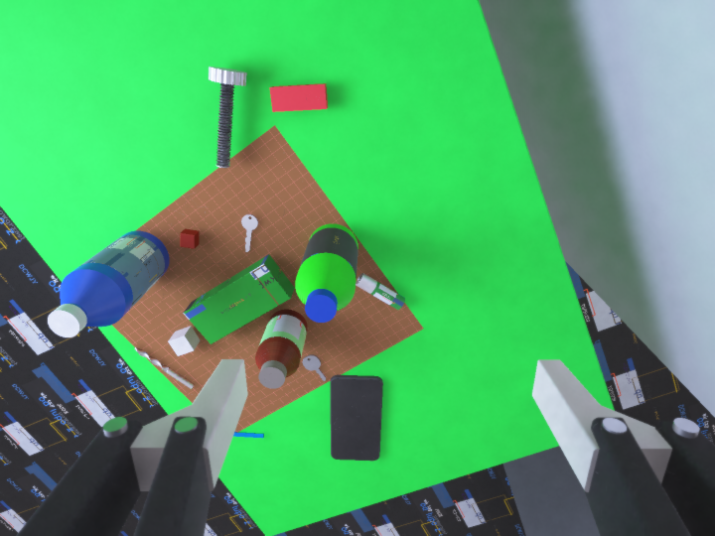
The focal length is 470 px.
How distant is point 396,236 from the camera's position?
1.904 feet

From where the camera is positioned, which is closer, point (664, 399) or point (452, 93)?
point (452, 93)

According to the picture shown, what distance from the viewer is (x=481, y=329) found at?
2.069 ft

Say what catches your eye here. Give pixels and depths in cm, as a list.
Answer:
- box (239, 300): 58.6 cm
- key (249, 227): 57.7 cm
- battery (380, 291): 59.2 cm
- block (299, 97): 50.1 cm
- bottle (328, 272): 46.5 cm
- bolt (225, 109): 50.0 cm

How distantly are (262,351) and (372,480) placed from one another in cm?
34.0

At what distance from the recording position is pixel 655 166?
1.703ft

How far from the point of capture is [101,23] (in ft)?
1.62

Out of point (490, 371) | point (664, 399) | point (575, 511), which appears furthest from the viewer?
point (664, 399)

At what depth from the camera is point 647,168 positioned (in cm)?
53.9

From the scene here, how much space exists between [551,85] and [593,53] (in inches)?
7.40

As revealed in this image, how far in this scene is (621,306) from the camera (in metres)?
0.86

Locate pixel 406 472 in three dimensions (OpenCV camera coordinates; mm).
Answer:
(77, 323, 741)

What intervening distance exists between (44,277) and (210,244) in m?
1.04

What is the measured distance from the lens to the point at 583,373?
655 mm

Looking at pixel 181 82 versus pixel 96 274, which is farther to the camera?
pixel 181 82

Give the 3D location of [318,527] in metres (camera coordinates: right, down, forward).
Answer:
(-0.145, 0.960, 1.738)

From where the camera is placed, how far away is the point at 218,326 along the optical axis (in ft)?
1.98

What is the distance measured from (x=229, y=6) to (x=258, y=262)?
282 millimetres
